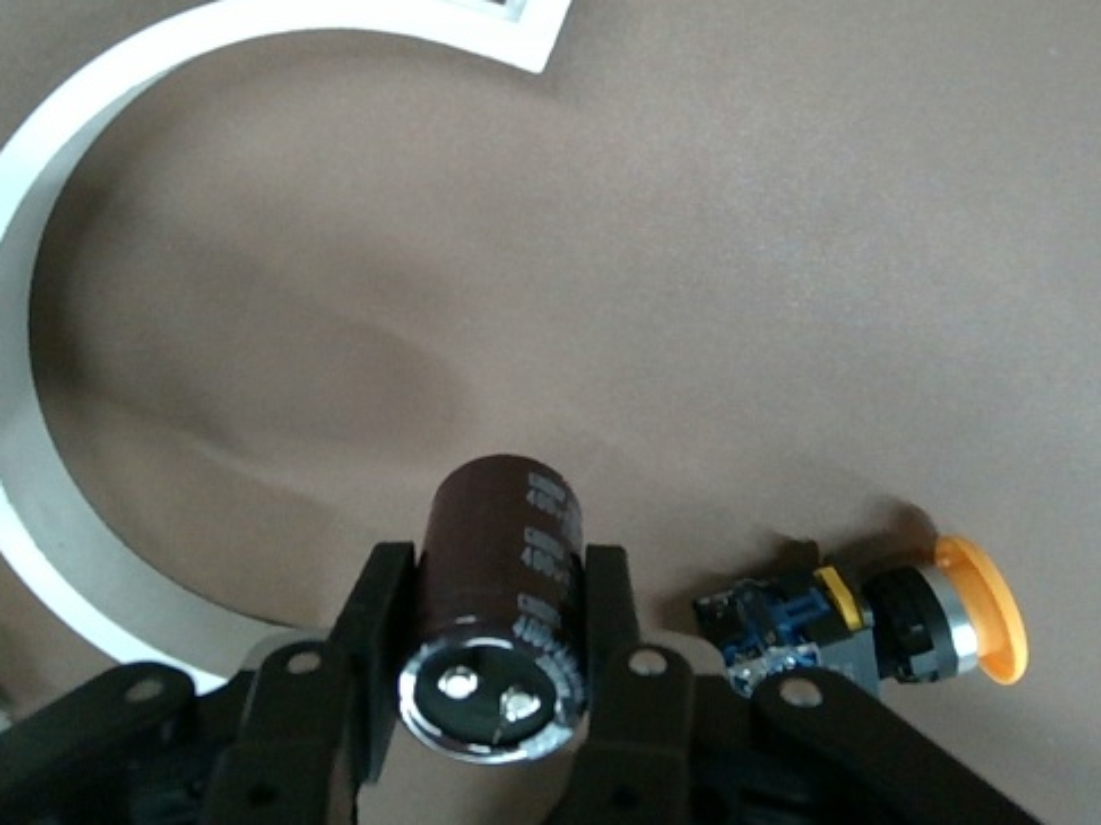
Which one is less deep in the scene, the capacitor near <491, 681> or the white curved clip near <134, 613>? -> The capacitor.
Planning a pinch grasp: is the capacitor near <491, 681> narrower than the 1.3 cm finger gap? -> Nope.
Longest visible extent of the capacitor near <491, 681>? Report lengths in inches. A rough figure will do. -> 2 in.
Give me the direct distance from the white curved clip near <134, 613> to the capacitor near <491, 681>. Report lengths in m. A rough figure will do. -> 0.10 m.
